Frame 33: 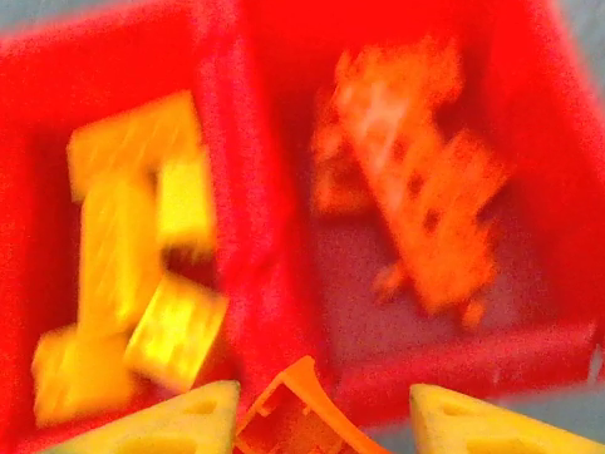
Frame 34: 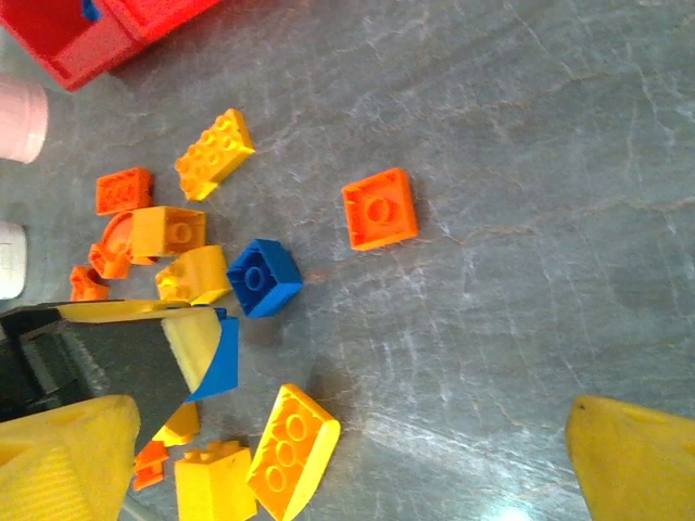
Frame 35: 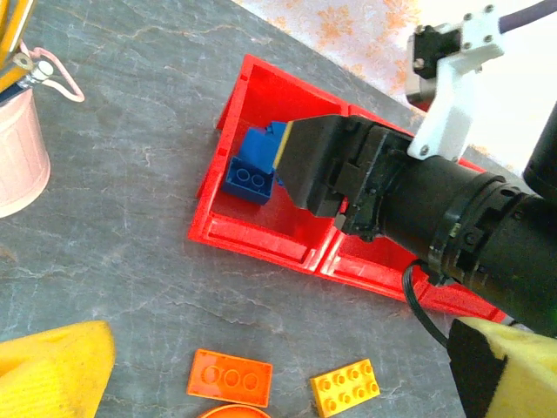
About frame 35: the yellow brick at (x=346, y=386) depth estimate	30 centimetres.
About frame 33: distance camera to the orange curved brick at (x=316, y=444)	9 centimetres.
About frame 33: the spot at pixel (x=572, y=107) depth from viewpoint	15 centimetres.
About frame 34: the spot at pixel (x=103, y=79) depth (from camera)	39 centimetres.
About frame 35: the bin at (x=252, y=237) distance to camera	29 centimetres.
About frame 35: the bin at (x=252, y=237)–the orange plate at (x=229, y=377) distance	11 centimetres.
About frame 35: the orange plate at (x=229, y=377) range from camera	27 centimetres.
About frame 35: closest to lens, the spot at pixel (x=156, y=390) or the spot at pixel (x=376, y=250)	The spot at pixel (x=156, y=390).
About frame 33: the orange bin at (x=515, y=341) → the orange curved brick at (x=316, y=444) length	10 centimetres.
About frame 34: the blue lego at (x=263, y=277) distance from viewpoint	23 centimetres.
